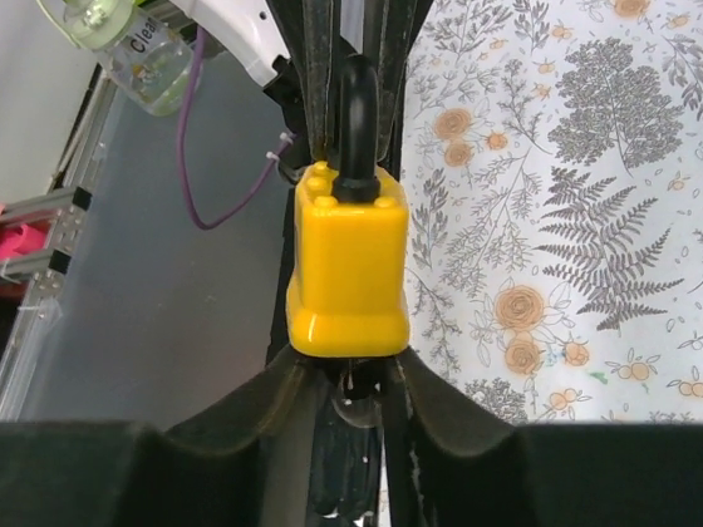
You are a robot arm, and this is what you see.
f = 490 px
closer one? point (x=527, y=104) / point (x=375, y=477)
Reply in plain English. Of point (x=375, y=477) and point (x=527, y=104), the one nearer the lens is point (x=375, y=477).
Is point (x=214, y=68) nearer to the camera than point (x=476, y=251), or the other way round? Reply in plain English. Of the two, point (x=476, y=251) and point (x=214, y=68), the one nearest the camera is point (x=476, y=251).
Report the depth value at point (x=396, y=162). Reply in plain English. The camera sees point (x=396, y=162) at a depth of 529mm.
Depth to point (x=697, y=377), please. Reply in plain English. The estimated depth of point (x=697, y=377) from the camera is 334mm.
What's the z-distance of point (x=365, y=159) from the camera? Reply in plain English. Along the camera's viewing axis, point (x=365, y=159) is 102mm out.
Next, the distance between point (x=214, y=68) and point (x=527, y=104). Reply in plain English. Measured in 3D, the distance from point (x=214, y=68) to point (x=527, y=104) is 499mm.
